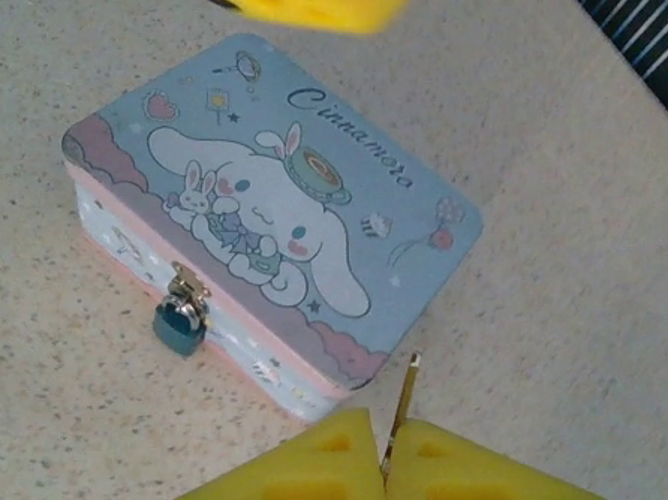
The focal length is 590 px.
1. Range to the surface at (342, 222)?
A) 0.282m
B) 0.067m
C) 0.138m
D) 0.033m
A
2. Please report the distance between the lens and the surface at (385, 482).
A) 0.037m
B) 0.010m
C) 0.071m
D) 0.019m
C
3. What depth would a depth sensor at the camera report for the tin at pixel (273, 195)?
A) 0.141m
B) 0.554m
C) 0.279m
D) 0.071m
C
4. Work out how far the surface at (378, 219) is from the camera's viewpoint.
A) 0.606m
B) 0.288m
B
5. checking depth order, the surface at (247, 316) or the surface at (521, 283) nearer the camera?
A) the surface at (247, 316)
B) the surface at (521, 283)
A
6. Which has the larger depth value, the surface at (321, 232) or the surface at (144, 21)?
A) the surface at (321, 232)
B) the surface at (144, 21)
B
